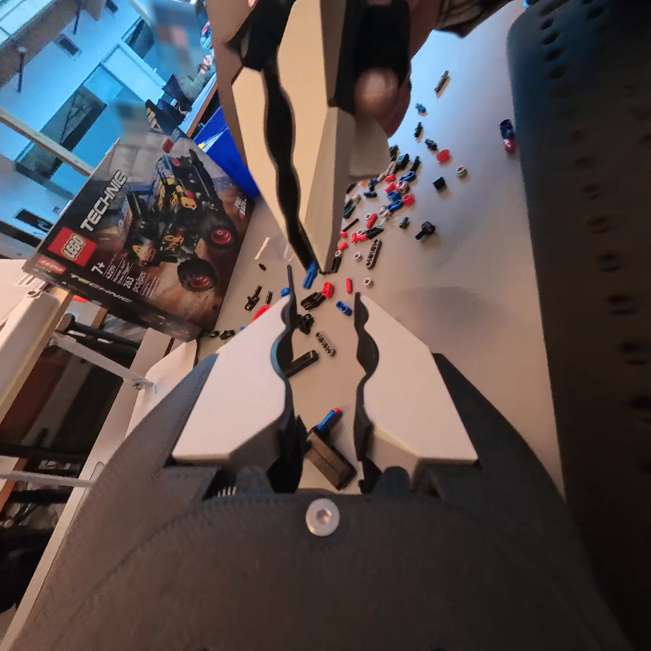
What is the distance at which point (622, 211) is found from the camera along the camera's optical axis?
5.03 inches

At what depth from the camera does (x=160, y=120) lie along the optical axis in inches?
14.72

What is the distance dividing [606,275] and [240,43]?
0.650 ft

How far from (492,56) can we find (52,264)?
468 millimetres

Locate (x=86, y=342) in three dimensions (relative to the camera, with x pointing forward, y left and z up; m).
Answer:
(1.129, 0.983, -0.070)

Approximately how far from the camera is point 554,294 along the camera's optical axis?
5.40 inches

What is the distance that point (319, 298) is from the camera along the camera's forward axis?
0.262 meters

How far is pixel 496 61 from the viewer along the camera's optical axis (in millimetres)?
252

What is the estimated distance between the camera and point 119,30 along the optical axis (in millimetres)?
4995

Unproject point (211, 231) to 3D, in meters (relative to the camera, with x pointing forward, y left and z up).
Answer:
(0.411, 0.171, 0.141)

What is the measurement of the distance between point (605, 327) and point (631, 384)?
24mm

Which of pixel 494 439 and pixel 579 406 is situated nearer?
pixel 494 439

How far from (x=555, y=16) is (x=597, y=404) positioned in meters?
0.281

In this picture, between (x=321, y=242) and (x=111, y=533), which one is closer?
(x=111, y=533)

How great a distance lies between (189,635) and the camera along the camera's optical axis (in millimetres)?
37

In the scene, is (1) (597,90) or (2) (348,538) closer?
(2) (348,538)

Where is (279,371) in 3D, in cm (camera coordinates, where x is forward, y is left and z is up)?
(8.9, 1.5, -1.5)

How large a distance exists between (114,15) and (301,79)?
26.833 ft

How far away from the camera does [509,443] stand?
0.065m

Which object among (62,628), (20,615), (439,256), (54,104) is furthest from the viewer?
(54,104)

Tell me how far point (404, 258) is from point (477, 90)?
17.9 centimetres

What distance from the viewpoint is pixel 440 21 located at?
16.4 centimetres

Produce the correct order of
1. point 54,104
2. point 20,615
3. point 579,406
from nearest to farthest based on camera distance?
point 579,406 → point 20,615 → point 54,104
